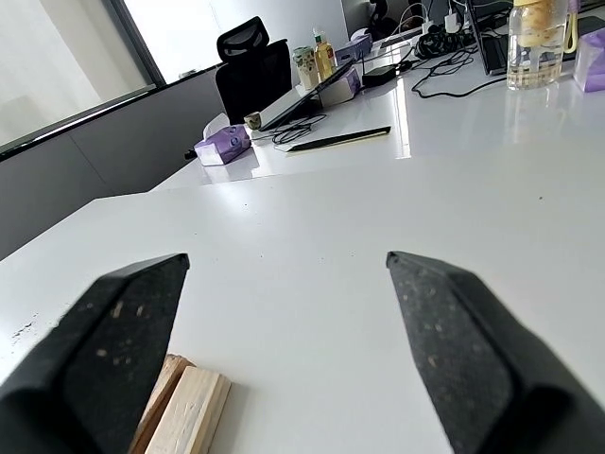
**Question:** What depth would a depth sensor at the camera report for the white table @ (312, 218)? A rough figure will do.
**Answer:** Around 385 millimetres

**Question:** Looking at this photo, is the flat black strip @ (338, 138) or the purple tissue box @ (224, 145) farther from where the picture was taken?
**Answer:** The purple tissue box

**Question:** Report the depth difference of the spot at (131, 57) with respect to the spot at (169, 280). A rough figure will do.
**Answer:** Around 1634 millimetres

**Question:** Estimate the true distance between the purple tissue box @ (224, 145) and the white table @ (312, 218). A rough figure will do.
**Answer:** Around 456 millimetres

**Question:** Is the spot at (88, 109) set back farther from the camera than the spot at (172, 426)?
**Answer:** Yes

**Question:** Let me know the depth of the spot at (117, 395). A rough figure will do.
**Answer:** Around 64 millimetres

